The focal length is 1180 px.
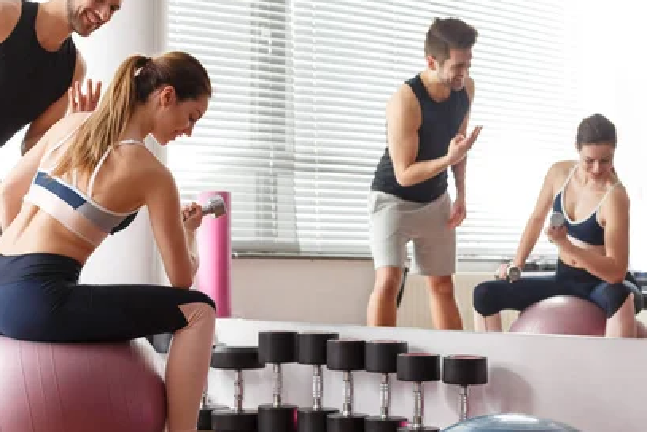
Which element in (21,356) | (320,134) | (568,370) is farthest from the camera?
(320,134)

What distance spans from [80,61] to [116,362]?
131cm

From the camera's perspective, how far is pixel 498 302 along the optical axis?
365 centimetres

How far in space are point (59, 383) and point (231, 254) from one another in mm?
1804

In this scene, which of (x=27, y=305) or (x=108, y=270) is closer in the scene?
(x=27, y=305)

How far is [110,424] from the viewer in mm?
2805

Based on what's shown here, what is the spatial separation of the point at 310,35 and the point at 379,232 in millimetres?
821

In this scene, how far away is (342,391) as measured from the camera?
13.5ft

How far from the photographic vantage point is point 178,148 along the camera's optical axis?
15.6 feet

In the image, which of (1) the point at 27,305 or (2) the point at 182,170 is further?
(2) the point at 182,170

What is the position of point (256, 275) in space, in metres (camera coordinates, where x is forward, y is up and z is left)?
(4.46, -0.23, 0.25)

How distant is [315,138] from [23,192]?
1326 mm

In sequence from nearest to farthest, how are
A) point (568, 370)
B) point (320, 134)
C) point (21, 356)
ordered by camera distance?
point (21, 356)
point (568, 370)
point (320, 134)

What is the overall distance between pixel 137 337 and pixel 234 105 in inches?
70.1

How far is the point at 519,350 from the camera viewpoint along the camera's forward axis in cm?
362

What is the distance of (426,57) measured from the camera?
3819 mm

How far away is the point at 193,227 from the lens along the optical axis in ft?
10.7

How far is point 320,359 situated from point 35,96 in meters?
1.28

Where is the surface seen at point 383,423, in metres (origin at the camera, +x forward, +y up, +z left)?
(3.75, -0.66, -0.19)

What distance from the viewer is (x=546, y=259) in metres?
3.49

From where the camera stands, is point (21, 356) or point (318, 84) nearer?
point (21, 356)

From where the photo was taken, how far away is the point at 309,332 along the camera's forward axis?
13.3ft

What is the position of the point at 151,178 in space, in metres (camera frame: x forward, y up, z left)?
(2.87, 0.09, 0.42)
